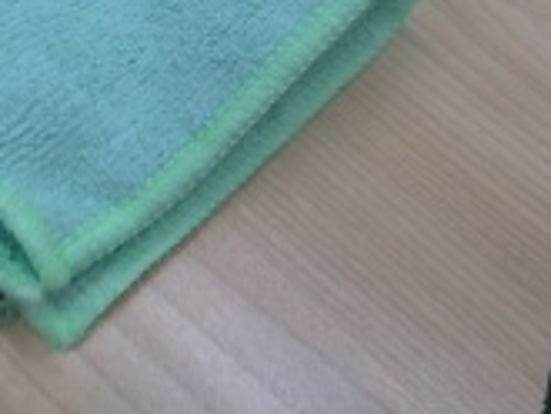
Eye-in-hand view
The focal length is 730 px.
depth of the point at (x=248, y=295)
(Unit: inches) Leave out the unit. 5.7
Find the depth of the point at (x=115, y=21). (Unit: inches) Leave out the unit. 6.1
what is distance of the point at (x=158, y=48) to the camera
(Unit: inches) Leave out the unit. 6.0
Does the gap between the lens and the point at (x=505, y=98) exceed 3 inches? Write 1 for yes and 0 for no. 1
